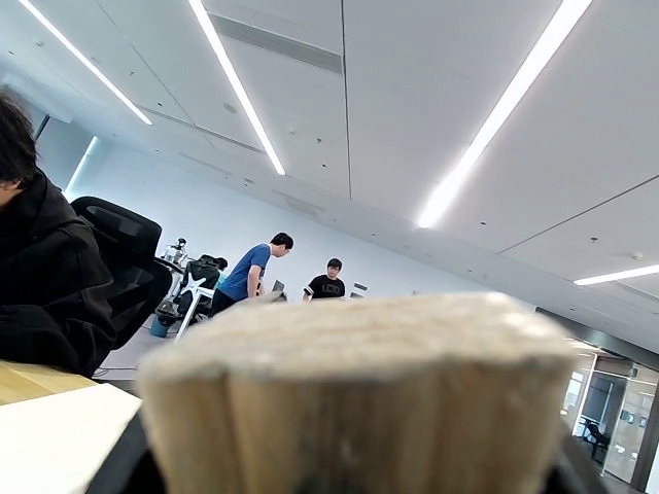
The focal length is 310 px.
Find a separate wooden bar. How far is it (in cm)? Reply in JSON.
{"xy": [410, 395], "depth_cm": 5.1}
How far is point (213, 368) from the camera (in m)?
0.053
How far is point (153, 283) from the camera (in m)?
1.078
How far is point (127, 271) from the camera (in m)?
1.049
